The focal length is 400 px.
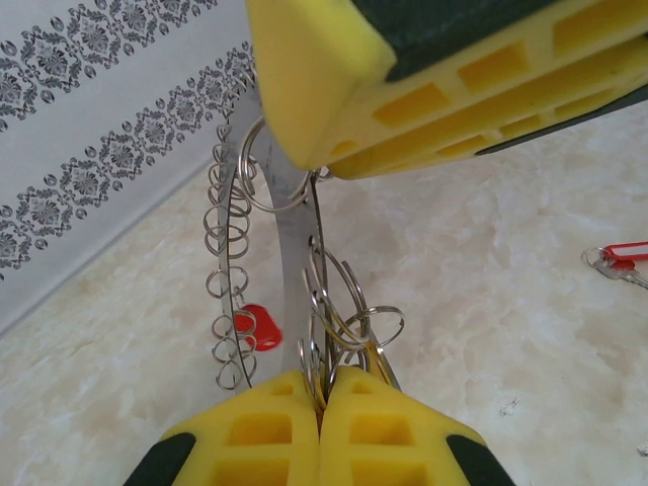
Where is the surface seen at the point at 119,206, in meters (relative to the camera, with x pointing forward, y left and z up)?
(0.557, 0.278, 0.057)

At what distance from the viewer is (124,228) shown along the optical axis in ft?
1.824

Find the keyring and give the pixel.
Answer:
(246,174)

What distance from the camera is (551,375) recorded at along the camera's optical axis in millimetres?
269

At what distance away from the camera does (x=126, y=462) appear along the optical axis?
311 millimetres

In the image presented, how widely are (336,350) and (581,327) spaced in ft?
0.905

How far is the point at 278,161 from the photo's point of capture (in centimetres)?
10.2

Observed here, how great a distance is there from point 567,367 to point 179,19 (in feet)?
1.998

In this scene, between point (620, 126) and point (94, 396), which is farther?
point (620, 126)

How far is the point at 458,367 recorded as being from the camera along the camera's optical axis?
291 millimetres

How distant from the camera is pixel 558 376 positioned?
268mm

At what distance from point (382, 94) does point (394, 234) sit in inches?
14.30

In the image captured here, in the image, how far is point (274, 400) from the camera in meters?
0.075

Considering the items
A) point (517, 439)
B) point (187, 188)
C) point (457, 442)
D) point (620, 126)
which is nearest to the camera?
point (457, 442)

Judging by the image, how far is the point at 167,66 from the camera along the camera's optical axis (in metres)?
0.556

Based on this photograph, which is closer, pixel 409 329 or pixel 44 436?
pixel 409 329

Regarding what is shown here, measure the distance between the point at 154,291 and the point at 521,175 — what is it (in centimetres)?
41.1

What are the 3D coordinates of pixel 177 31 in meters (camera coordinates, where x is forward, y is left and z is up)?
(0.553, 0.196, 0.301)
